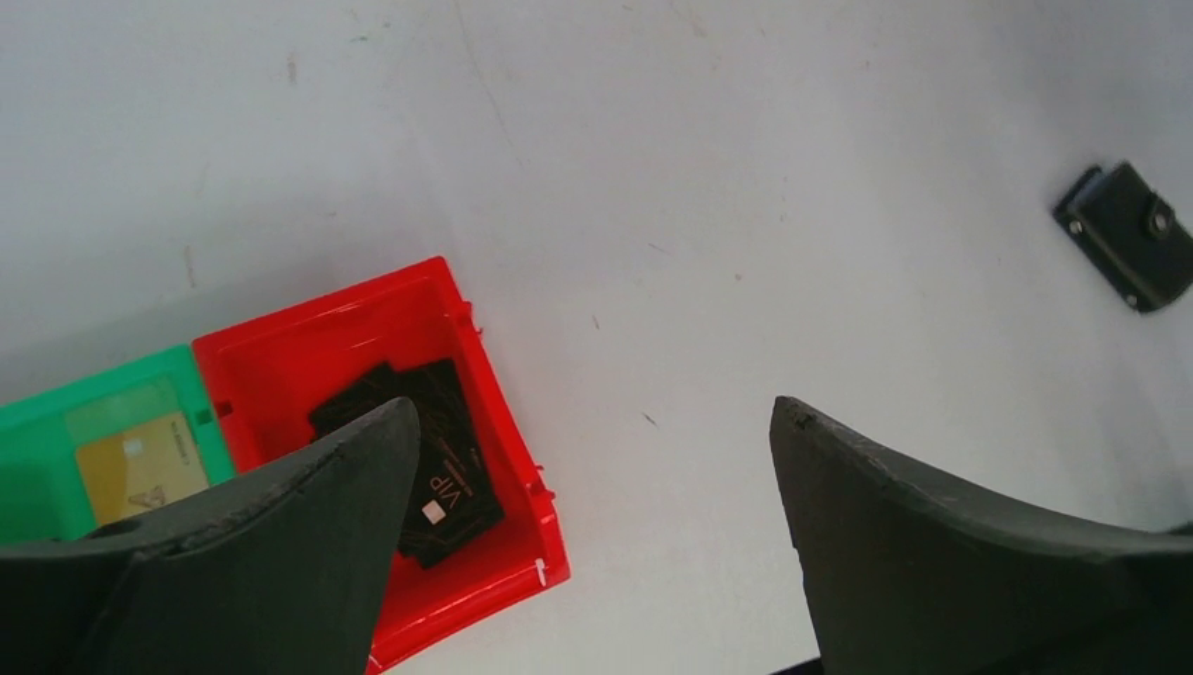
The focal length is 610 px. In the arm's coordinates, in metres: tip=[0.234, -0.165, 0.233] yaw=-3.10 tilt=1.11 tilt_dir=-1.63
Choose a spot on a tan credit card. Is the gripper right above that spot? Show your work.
Tan credit card: at (142, 471)
Spot straight below the gripper: (524, 448)
Error right in the image ≈ -0.204 m
Error up in the image ≈ -0.015 m
Image right, in the arm's axes = (cos(yaw), sin(yaw)) = (cos(-3.10), sin(-3.10)) = (-0.999, -0.042)
Image up, in the arm's axes = (-sin(yaw), cos(yaw)) = (0.042, -0.999)
Move = error right · image right + error up · image up = -0.204 · (-0.999, -0.042) + (-0.015) · (0.042, -0.999) = (0.203, 0.024) m
Goal = tip + move = (0.234, -0.165) + (0.203, 0.024) = (0.437, -0.141) m
Distance to move = √(0.203² + 0.024²) = 0.204 m
Lined up (within 0.02 m)? 0.204 ≥ 0.02, so no
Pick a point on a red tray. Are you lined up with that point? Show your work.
Red tray: at (283, 359)
Spot straight below the gripper: (524, 448)
Error right in the image ≈ -0.128 m
Error up in the image ≈ 0.042 m
Image right, in the arm's axes = (cos(yaw), sin(yaw)) = (cos(-3.10), sin(-3.10)) = (-0.999, -0.042)
Image up, in the arm's axes = (-sin(yaw), cos(yaw)) = (0.042, -0.999)
Move = error right · image right + error up · image up = -0.128 · (-0.999, -0.042) + 0.042 · (0.042, -0.999) = (0.130, -0.037) m
Goal = tip + move = (0.234, -0.165) + (0.130, -0.037) = (0.364, -0.202) m
Distance to move = √(0.130² + (-0.037)²) = 0.135 m
Lined up (within 0.02 m)? 0.135 ≥ 0.02, so no
